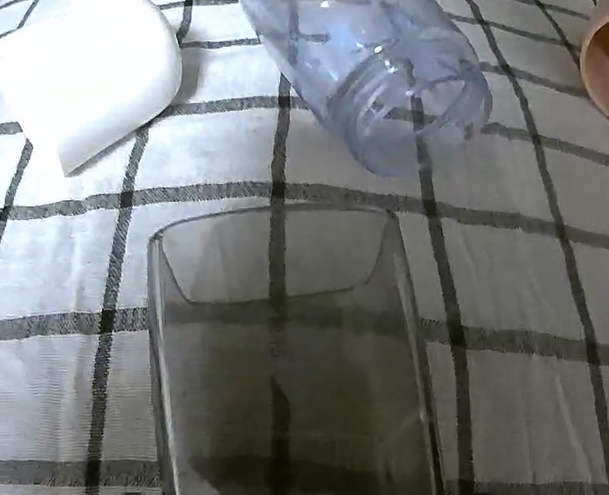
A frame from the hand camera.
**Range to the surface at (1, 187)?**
The depth is 19.6 centimetres.

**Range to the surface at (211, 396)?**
The depth is 14.7 centimetres.

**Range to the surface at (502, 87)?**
The depth is 23.2 centimetres.

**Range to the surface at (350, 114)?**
The depth is 16.1 centimetres.

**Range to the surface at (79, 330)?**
The depth is 15.9 centimetres.

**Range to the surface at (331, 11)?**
The depth is 16.3 centimetres.

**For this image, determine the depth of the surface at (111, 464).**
13.5 centimetres or so.

